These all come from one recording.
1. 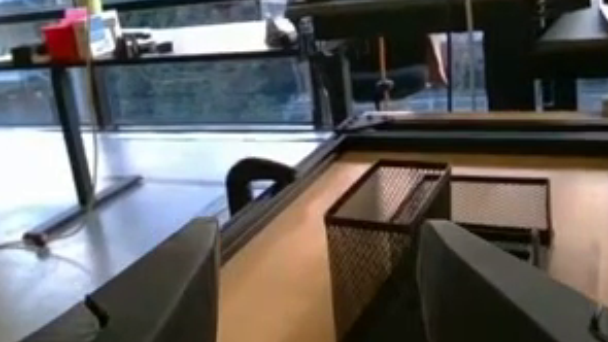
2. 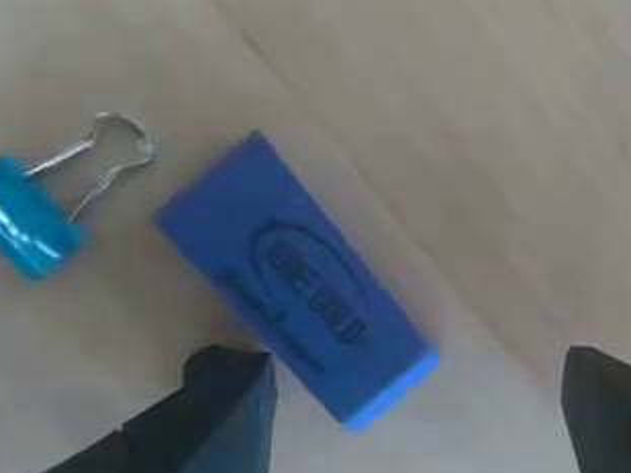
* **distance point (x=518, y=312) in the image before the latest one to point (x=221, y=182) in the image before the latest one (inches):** 126
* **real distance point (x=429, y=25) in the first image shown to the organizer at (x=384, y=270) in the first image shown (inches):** 29
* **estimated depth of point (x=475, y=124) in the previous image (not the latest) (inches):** 32
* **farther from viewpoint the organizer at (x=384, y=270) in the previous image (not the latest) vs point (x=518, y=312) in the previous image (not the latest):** organizer at (x=384, y=270) in the previous image (not the latest)
